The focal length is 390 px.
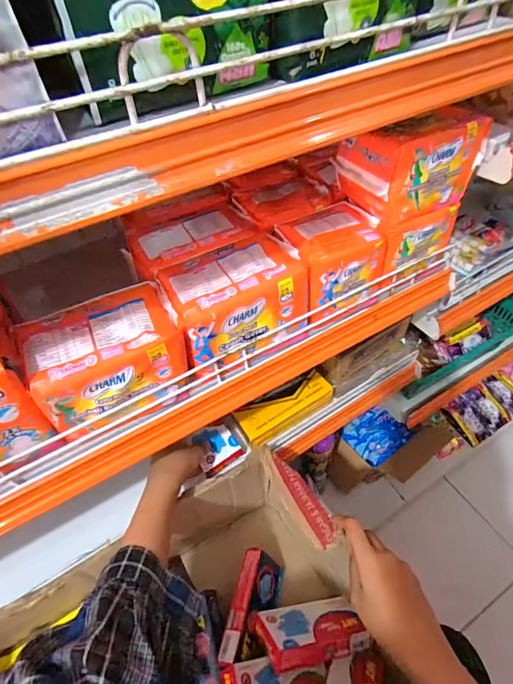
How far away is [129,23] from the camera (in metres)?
0.191

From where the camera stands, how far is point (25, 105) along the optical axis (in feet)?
0.596

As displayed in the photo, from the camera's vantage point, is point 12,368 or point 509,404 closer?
point 12,368

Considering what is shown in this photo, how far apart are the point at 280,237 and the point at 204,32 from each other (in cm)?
21.4

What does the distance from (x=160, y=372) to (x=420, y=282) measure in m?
0.341

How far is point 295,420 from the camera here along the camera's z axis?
564 mm

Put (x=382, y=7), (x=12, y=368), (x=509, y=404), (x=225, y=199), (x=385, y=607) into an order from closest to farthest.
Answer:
(x=382, y=7)
(x=12, y=368)
(x=385, y=607)
(x=225, y=199)
(x=509, y=404)

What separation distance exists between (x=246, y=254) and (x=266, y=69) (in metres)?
0.162

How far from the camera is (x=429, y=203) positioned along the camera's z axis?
40.9cm

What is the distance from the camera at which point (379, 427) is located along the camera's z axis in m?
0.938

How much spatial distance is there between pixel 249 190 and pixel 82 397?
31.1 cm

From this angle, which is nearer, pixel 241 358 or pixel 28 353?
pixel 28 353

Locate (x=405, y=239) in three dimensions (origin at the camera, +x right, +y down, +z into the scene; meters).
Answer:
(0.164, -0.112, 0.428)

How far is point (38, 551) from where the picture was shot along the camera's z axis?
621 mm

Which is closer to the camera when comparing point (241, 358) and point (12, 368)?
point (12, 368)

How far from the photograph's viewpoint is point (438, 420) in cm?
99.3

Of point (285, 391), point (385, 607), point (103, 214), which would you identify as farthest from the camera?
point (285, 391)

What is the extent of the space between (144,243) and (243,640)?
474 millimetres

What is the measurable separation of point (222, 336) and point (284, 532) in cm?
38.2

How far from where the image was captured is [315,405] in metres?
0.583

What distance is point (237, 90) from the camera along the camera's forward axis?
0.247 metres

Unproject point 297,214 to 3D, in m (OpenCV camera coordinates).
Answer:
(0.045, -0.140, 0.430)

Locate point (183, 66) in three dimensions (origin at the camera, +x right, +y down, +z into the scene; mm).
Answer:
(-41, -153, 216)
